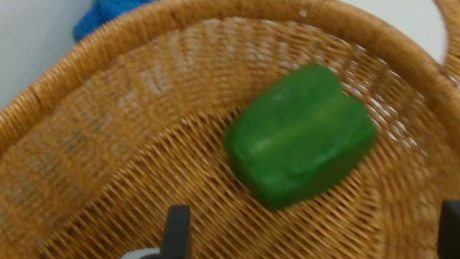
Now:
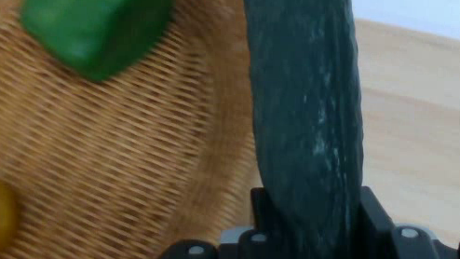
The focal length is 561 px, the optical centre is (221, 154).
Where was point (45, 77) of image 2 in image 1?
[213, 183]
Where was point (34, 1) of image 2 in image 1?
[251, 128]
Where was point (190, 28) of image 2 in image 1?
[370, 178]
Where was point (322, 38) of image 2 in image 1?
out of view
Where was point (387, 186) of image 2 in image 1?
out of view
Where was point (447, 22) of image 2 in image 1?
out of view
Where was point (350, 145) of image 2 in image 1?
out of view
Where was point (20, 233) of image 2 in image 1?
out of view
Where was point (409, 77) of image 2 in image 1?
out of view
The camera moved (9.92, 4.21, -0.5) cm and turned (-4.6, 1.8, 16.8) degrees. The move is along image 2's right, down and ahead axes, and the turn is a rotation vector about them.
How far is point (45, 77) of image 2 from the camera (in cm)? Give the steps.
Match in image 1: (213, 183)
Lens distortion: small
Corrected for the turn = (213, 183) rotated by (4.6, -1.8, -16.8) degrees = (198, 142)
Disparity in x = 198 − 45 = 153 px
Pixels from centre = 198 − 221 = -23 px
Depth = (focal length × move right − pixels from centre × move ahead) ÷ disparity = (561 × 9.92 − (-23) × (-0.5)) ÷ 153 = (5565.12 − 11.5) ÷ 153 = 5553.62 ÷ 153 = 36.3 cm
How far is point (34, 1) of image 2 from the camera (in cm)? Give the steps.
Match in image 1: (251, 128)
Lens distortion: small
Corrected for the turn = (251, 128) rotated by (4.6, -1.8, -16.8) degrees = (218, 78)
Disparity in x = 218 − 34 = 184 px
Pixels from centre = 218 − 221 = -3 px
Depth = (focal length × move right − pixels from centre × move ahead) ÷ disparity = (561 × 9.92 − (-3) × (-0.5)) ÷ 184 = (5565.12 − 1.5) ÷ 184 = 5563.62 ÷ 184 = 30.2 cm
